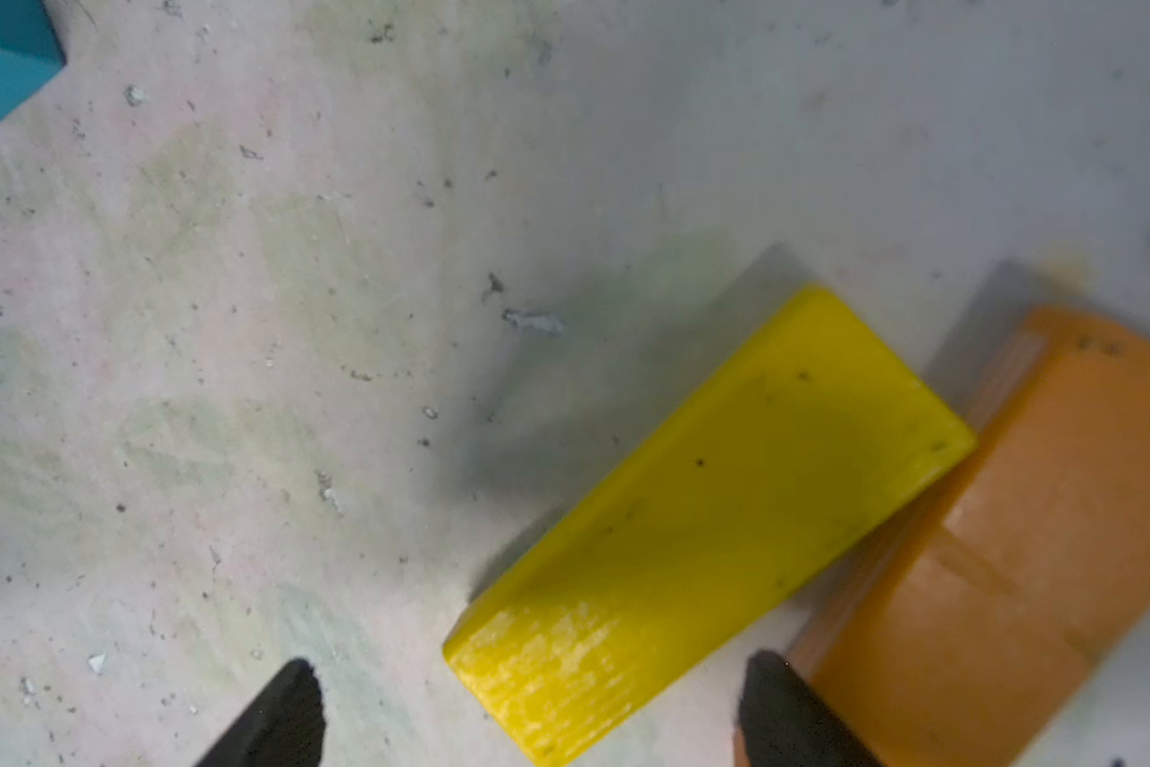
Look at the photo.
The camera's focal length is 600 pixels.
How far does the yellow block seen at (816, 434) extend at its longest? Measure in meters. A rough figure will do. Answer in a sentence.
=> I'd guess 0.09 metres.
